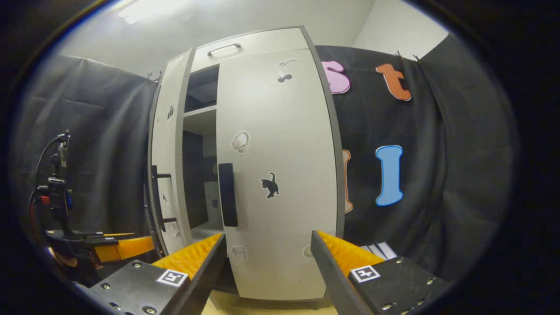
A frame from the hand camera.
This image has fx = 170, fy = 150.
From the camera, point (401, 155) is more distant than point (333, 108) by 0.277 m.
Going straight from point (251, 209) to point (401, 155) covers 0.689 m.
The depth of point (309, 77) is 0.353 m.
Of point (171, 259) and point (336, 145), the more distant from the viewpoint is point (336, 145).
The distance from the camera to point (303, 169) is 0.337 m.
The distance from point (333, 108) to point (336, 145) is 0.094 m.
